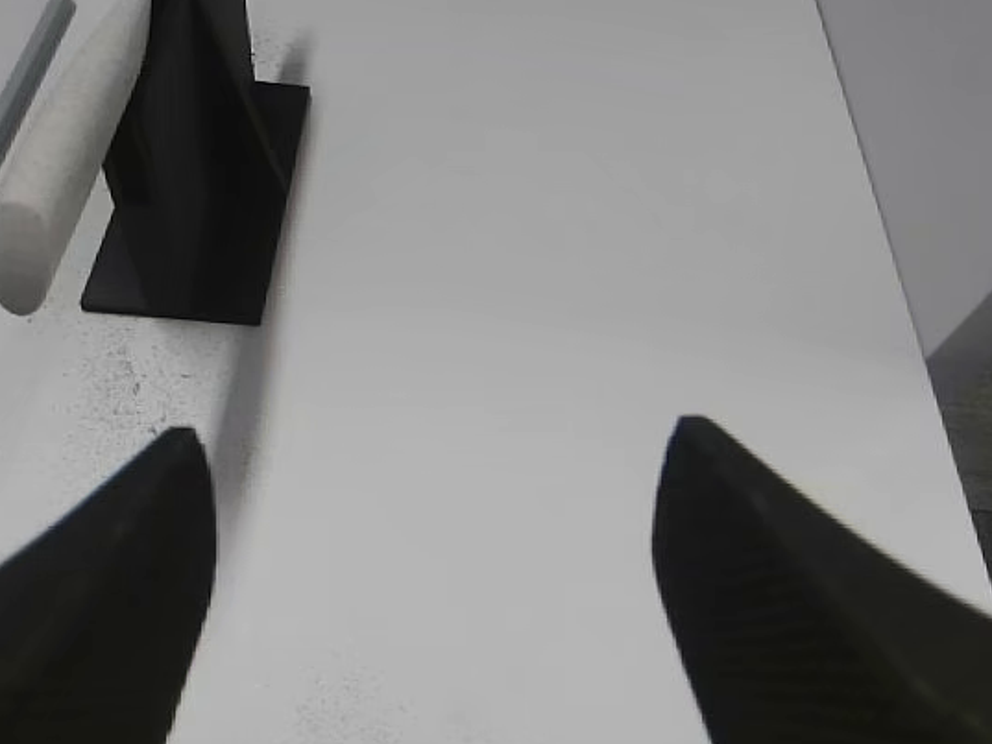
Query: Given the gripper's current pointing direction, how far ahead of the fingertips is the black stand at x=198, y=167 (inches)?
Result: About 11 in.
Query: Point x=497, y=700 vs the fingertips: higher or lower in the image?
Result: Lower.
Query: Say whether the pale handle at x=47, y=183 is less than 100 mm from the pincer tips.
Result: No
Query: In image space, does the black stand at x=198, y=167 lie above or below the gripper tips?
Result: Above.
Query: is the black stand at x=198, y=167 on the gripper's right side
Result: No
